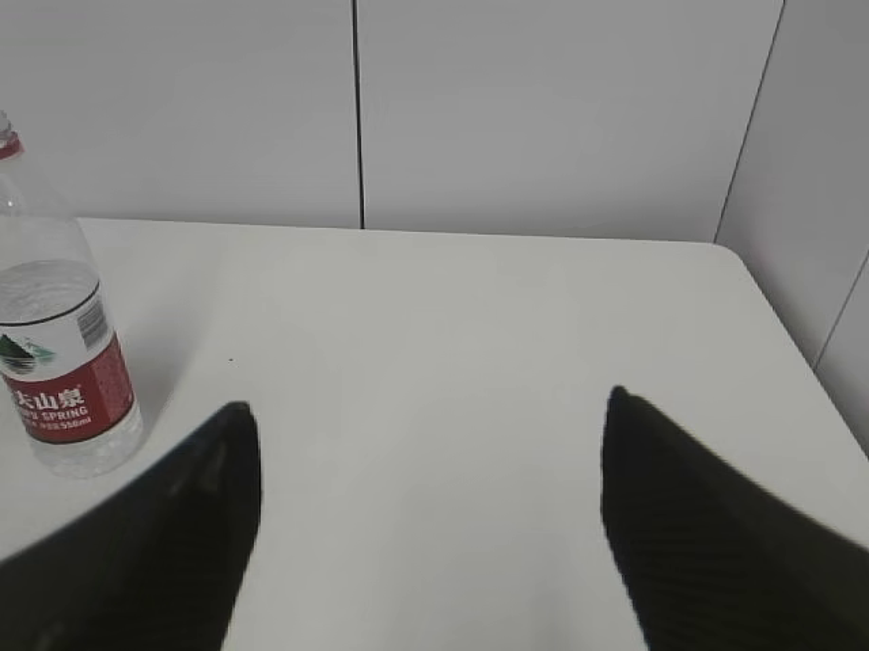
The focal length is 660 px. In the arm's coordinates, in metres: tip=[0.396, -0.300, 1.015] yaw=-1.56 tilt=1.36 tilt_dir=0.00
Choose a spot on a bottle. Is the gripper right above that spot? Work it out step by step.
Bottle: pixel (61, 353)
Spot straight below the gripper: below the image
Offset right in the image ~ -0.190 m
Offset up in the image ~ 0.199 m
Image right, in the arm's axes = (cos(yaw), sin(yaw)) = (cos(-1.56), sin(-1.56)) = (0.011, -1.000)
Image up, in the arm's axes = (-sin(yaw), cos(yaw)) = (1.000, 0.011)
Move = offset right * image right + offset up * image up = -0.190 * (0.011, -1.000) + 0.199 * (1.000, 0.011) = (0.197, 0.192) m
Target = tip + move = (0.396, -0.300) + (0.197, 0.192) = (0.593, -0.108) m
Length of the move = sqrt(0.197**2 + 0.192**2) = 0.275 m
Lined up (within 0.02 m)? 0.275 >= 0.02, so no
